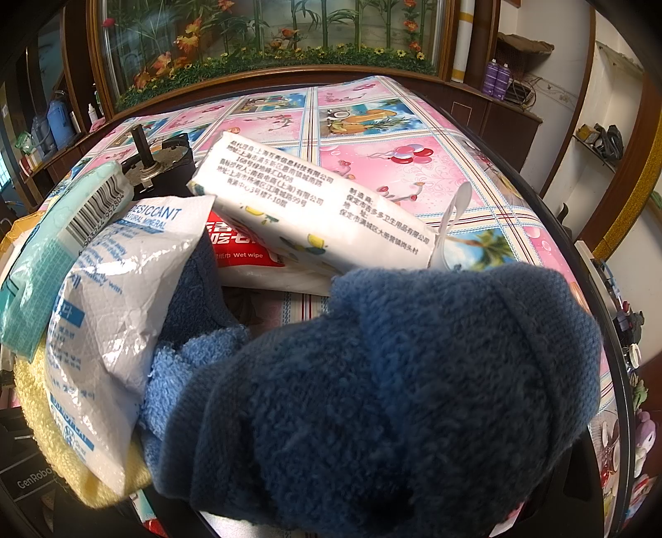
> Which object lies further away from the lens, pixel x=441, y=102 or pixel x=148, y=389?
Pixel x=441, y=102 sits farther back.
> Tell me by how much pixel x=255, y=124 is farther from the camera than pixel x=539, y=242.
0.159m.
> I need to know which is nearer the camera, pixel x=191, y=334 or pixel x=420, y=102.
Pixel x=191, y=334, by the look of it.
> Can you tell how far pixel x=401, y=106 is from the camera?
The depth is 0.289m.
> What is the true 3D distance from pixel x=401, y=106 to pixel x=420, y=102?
They're about 0.047m apart.
